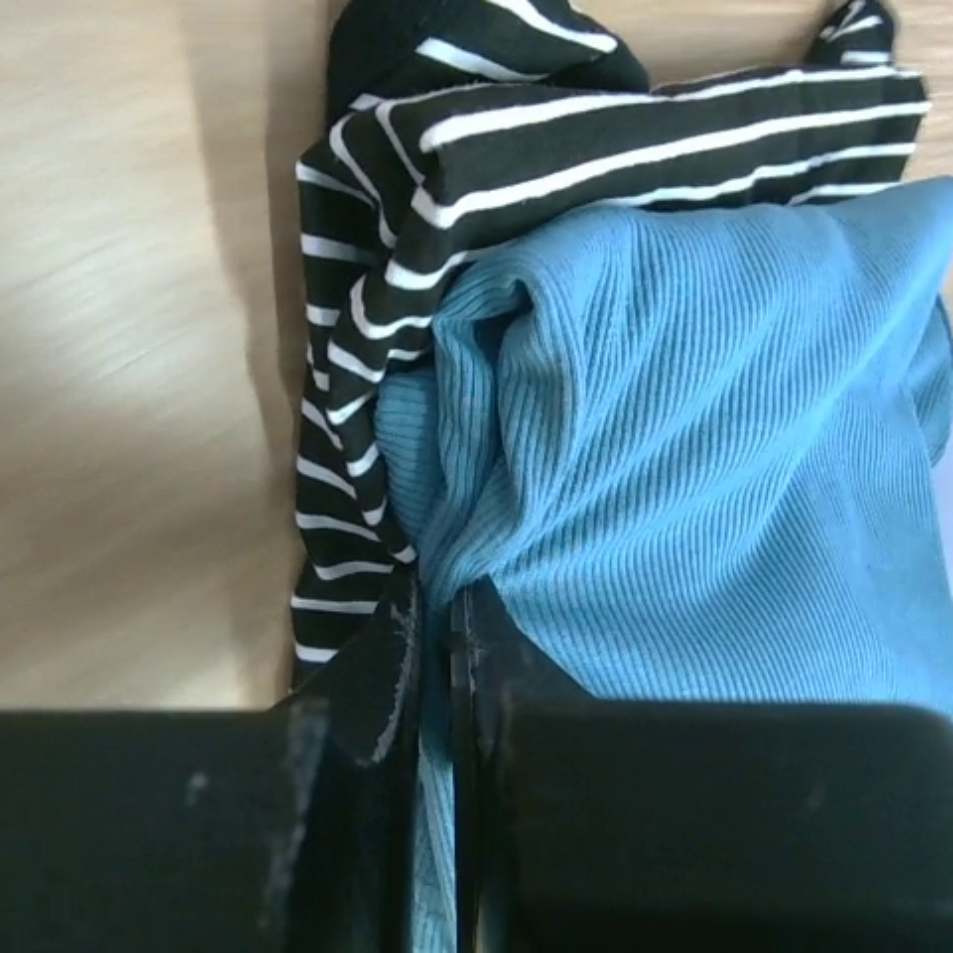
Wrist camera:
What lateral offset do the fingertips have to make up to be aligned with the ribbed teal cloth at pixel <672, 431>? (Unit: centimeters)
Right by 4.2 cm
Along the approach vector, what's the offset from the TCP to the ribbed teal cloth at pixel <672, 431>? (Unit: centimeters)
1.7 cm
